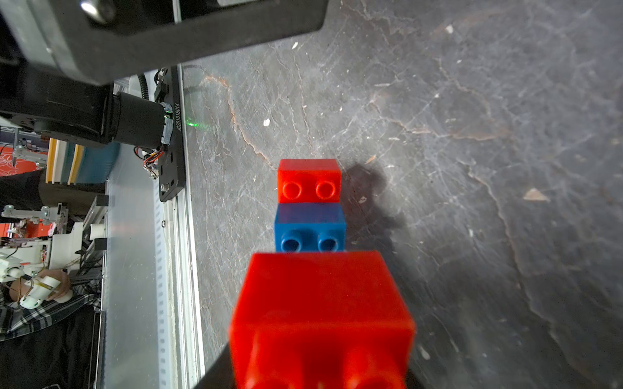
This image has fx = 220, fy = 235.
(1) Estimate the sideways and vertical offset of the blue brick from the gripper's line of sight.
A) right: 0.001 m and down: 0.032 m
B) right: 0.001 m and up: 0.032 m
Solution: B) right: 0.001 m and up: 0.032 m
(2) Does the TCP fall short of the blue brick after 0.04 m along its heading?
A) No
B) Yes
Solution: A) No
